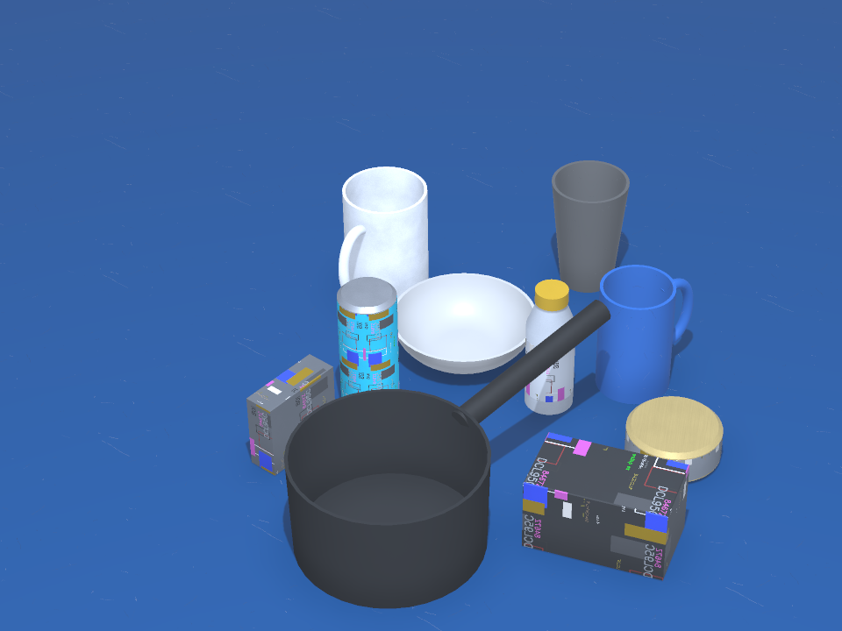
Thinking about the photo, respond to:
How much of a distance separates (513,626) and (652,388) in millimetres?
314

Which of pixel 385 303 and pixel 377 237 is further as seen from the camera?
pixel 377 237

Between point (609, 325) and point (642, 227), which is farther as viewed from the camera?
point (642, 227)

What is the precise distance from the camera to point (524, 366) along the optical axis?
5.782 ft

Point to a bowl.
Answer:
[463,322]

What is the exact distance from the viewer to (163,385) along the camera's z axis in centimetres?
191.8

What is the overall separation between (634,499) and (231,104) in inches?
33.03

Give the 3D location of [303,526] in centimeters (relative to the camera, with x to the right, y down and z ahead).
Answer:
(-9.6, 17.1, 167.5)

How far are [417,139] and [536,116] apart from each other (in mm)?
139

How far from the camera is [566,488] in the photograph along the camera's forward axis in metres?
1.690

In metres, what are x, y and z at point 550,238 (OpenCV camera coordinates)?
(0.132, -0.078, 2.098)

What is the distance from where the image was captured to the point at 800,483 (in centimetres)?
179.8

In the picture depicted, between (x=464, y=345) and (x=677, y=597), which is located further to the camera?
(x=464, y=345)

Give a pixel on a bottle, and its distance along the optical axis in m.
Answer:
(540,326), 1.823 m

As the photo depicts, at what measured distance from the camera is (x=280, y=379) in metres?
1.803

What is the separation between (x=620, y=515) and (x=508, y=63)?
837 millimetres

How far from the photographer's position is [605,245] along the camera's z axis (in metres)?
1.988

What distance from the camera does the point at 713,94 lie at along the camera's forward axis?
7.609 ft

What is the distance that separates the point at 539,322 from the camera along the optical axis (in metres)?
1.823
